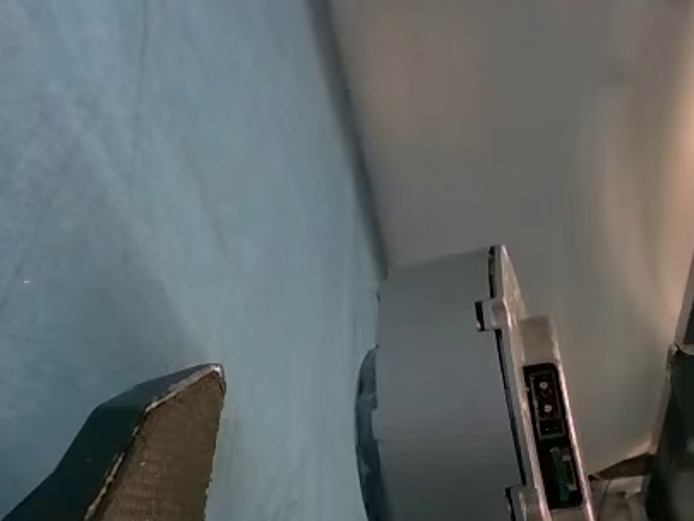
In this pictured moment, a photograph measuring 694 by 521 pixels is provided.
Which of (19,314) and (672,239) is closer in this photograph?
(19,314)

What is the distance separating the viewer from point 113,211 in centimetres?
16.8

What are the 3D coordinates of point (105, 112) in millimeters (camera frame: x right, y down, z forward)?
(-59, -37, 170)

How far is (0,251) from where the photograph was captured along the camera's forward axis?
122 millimetres

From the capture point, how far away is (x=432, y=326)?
0.112 metres

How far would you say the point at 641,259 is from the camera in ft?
2.634

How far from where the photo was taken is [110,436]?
0.077 m

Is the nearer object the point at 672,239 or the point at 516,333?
the point at 516,333

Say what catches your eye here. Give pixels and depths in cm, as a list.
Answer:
- housing [466, 468]: 10.0 cm

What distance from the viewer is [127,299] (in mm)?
168

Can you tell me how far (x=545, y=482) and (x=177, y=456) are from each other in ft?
0.187

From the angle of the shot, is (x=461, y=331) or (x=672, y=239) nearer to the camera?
(x=461, y=331)

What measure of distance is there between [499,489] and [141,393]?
5.4 centimetres

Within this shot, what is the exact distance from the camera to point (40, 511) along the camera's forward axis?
0.068m

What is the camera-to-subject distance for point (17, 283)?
4.93 inches

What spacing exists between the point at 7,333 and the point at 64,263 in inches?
1.00

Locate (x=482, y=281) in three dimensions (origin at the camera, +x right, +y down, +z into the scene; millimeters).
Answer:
(24, 4, 116)

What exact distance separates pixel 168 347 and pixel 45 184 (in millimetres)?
66
